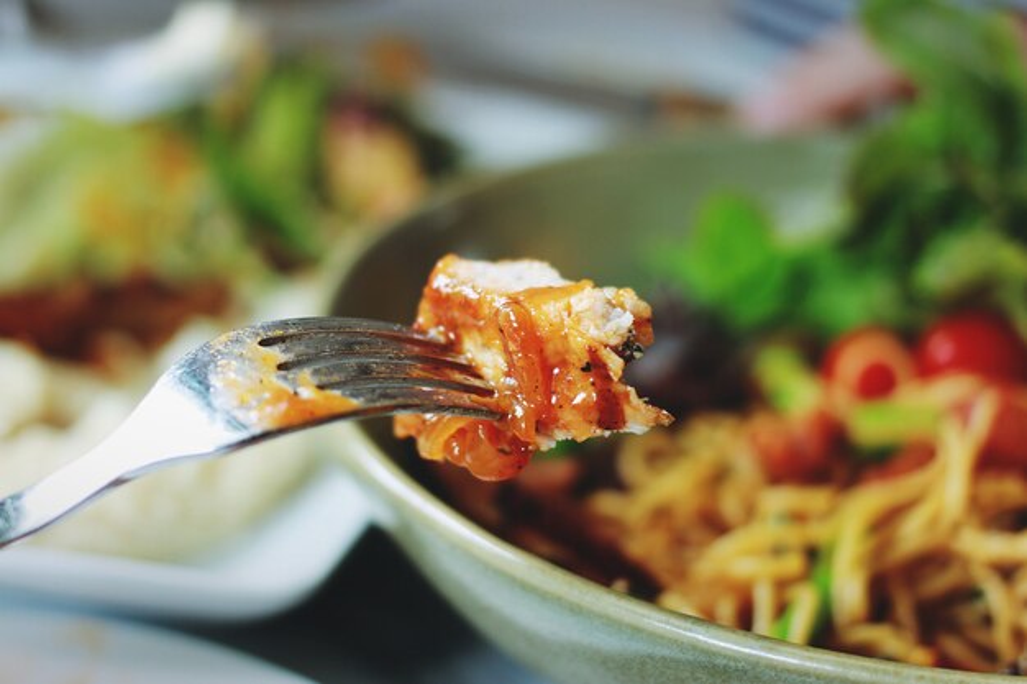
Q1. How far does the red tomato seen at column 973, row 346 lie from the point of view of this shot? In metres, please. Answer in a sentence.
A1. The red tomato seen at column 973, row 346 sits 0.374 m from the camera.

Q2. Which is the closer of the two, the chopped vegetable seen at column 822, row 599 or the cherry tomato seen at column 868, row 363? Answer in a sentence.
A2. Comparing the chopped vegetable seen at column 822, row 599 with the cherry tomato seen at column 868, row 363, the nearer to the camera is the chopped vegetable.

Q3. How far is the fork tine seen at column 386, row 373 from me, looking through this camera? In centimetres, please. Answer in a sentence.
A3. The range from the camera to the fork tine seen at column 386, row 373 is 24.1 cm.

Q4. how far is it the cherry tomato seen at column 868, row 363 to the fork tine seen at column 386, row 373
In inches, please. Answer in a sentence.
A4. The straight-line distance between the cherry tomato seen at column 868, row 363 and the fork tine seen at column 386, row 373 is 6.9 in.

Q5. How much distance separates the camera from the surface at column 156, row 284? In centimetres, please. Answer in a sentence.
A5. The surface at column 156, row 284 appears at a camera distance of 49.5 cm.

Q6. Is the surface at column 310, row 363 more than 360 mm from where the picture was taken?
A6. nope

